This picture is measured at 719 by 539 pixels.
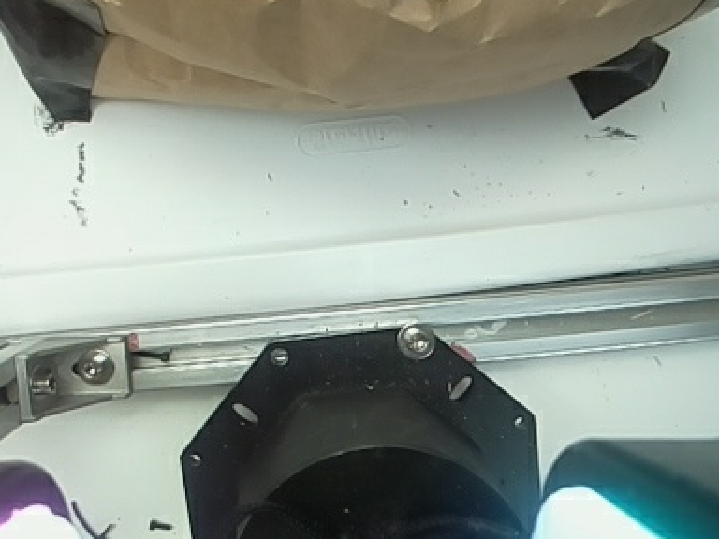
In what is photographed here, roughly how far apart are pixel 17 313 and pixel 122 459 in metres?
0.079

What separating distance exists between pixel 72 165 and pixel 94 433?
118mm

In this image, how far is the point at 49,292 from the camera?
25.5 centimetres

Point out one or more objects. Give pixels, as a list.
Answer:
- black mount (366, 472)

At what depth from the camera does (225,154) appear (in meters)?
0.260

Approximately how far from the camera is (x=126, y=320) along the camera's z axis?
10.11 inches

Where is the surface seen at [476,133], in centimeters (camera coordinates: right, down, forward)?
(4.9, -5.6, 26.2)

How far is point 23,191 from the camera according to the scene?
0.258m

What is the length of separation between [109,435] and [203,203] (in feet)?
0.358

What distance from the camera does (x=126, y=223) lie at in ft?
0.848

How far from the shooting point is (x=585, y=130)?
0.864 ft

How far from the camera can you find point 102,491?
0.839 ft

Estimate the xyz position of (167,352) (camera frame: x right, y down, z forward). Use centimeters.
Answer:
(-8.1, 3.6, 25.7)

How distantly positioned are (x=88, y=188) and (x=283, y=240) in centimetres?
8.9

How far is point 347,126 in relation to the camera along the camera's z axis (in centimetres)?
26.1
